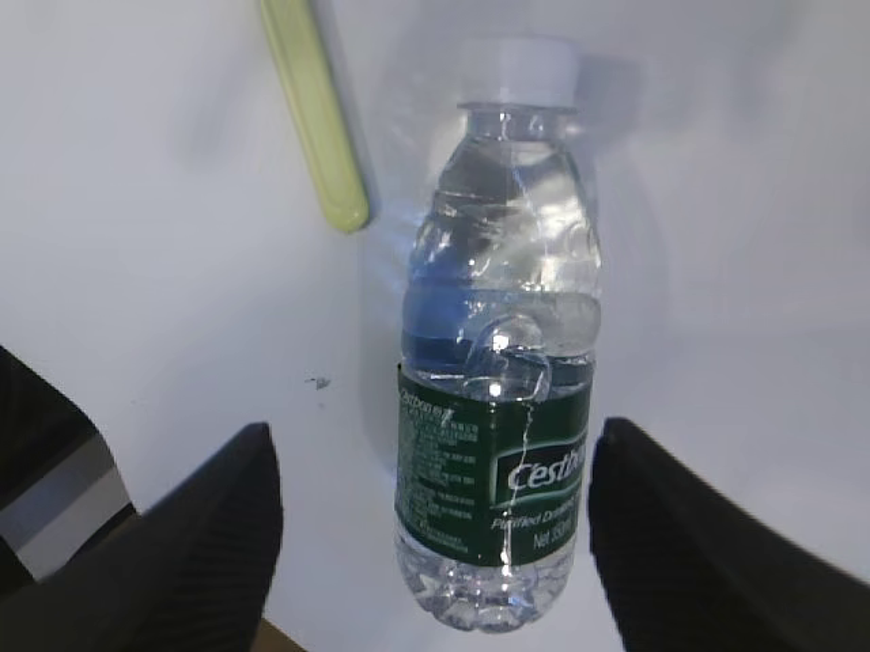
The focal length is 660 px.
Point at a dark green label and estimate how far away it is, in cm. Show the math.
Location: (491, 472)
Opposite edges: (398, 464), (580, 479)
Span in the image = √((580 − 398)² + (479 − 464)²) = 183 px
Real span ≈ 5.6 cm
Distance from the camera = focal length × real span ÷ span in the image = 660 × 5.6 ÷ 183 = 20.2 cm
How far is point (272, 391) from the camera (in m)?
0.25
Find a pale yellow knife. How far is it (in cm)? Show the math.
Location: (328, 148)
Opposite edges: (294, 120), (341, 106)
Span in the image = √((341 − 294)² + (120 − 106)²) = 49 px
Real span ≈ 1.5 cm
Distance from the camera = focal length × real span ÷ span in the image = 660 × 1.5 ÷ 49 = 20.2 cm
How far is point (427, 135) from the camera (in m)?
0.22
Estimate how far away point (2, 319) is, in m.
0.24
